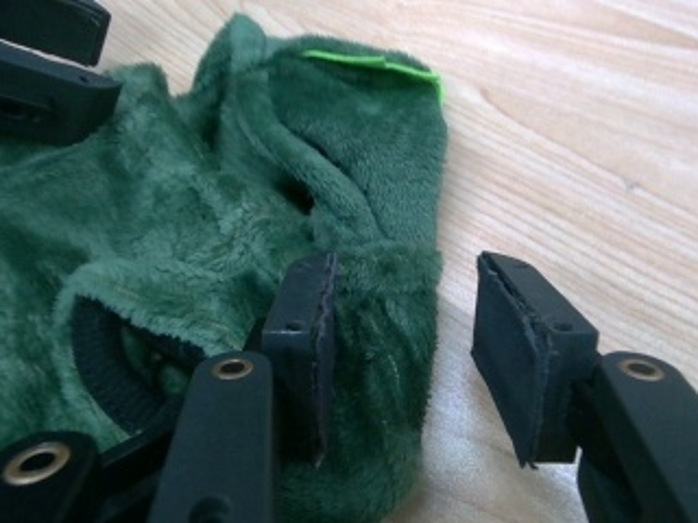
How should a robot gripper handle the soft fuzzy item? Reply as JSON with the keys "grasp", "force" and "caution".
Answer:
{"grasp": "pinch a fold or edge of the fabric between the jaws", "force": "gentle but firm enough to stop it slipping", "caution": "lift slowly and avoid snagging or stretching the fabric"}
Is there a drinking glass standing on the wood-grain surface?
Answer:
No, there is no drinking glass in view.
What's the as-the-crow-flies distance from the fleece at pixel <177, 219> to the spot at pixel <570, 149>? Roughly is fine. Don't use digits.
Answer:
twelve centimetres
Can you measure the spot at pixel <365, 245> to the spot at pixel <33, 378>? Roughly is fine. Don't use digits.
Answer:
eight centimetres
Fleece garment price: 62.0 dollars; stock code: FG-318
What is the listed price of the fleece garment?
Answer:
62.0 dollars
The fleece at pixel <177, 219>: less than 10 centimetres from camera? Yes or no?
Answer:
no
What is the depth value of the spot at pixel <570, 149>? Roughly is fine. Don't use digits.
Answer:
fourteen centimetres
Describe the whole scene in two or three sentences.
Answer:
A dark green, fuzzy piece of fabric with bright green trim along one edge lies on a light wood-grain surface. Black gripper jaws reach in from the bottom of the view, one over the fabric and the other over the bare surface. Part of another black device is visible at the upper left.
